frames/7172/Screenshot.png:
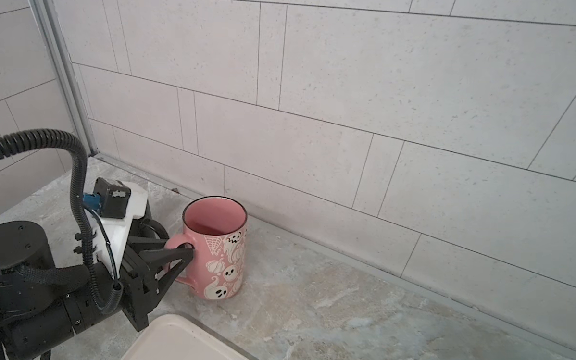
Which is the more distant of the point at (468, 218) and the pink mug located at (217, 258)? Of the pair the point at (468, 218) and the pink mug located at (217, 258), the one farther out is the point at (468, 218).
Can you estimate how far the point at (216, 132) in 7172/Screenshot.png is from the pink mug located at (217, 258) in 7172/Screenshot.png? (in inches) distance from the pink mug located at (217, 258) in 7172/Screenshot.png to the point at (216, 132) in 7172/Screenshot.png is roughly 9.6 inches
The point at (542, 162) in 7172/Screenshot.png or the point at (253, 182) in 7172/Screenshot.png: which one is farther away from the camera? Of the point at (542, 162) in 7172/Screenshot.png and the point at (253, 182) in 7172/Screenshot.png, the more distant from the viewpoint is the point at (253, 182) in 7172/Screenshot.png.
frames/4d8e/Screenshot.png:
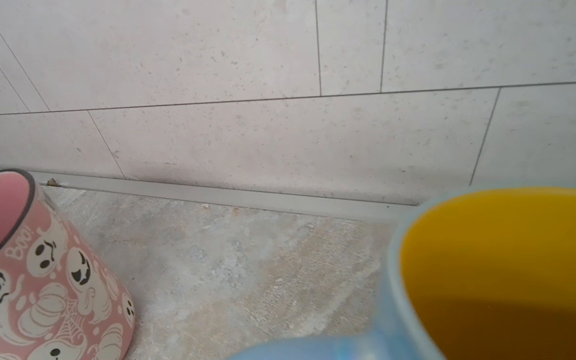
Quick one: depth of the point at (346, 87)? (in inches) The range from the camera to the point at (346, 87) is 9.0 inches.
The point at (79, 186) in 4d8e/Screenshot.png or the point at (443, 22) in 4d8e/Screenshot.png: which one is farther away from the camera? Of the point at (79, 186) in 4d8e/Screenshot.png and the point at (443, 22) in 4d8e/Screenshot.png, the more remote from the camera is the point at (79, 186) in 4d8e/Screenshot.png.
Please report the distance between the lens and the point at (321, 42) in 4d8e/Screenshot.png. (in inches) Measured from the camera, the point at (321, 42) in 4d8e/Screenshot.png is 8.4 inches away.
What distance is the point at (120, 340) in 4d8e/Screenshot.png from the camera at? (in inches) The point at (120, 340) in 4d8e/Screenshot.png has a depth from the camera of 7.3 inches.
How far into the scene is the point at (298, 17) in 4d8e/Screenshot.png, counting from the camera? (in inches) The point at (298, 17) in 4d8e/Screenshot.png sits 8.1 inches from the camera.
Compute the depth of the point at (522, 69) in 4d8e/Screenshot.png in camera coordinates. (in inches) The z-distance from the camera to the point at (522, 69) in 4d8e/Screenshot.png is 8.2 inches.
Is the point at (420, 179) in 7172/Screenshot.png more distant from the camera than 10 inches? Yes
